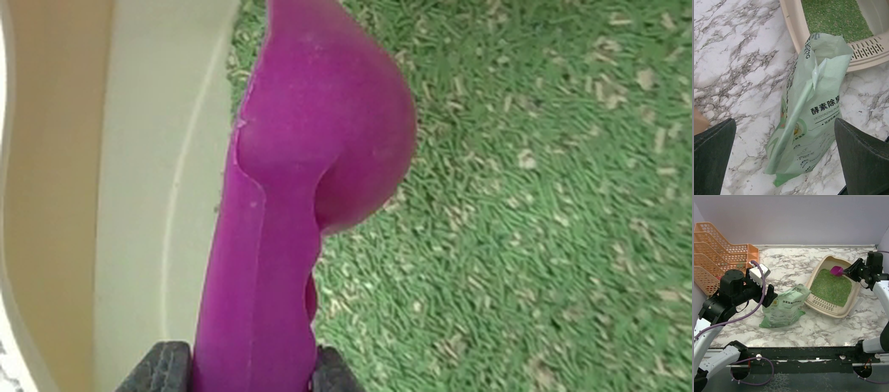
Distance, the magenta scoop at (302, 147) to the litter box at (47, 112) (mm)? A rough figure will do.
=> ~139 mm.
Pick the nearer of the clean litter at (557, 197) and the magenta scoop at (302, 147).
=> The magenta scoop.
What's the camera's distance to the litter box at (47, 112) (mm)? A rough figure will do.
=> ~264 mm.
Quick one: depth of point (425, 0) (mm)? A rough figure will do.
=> ~302 mm.
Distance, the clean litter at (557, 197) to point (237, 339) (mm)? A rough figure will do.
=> ~175 mm.
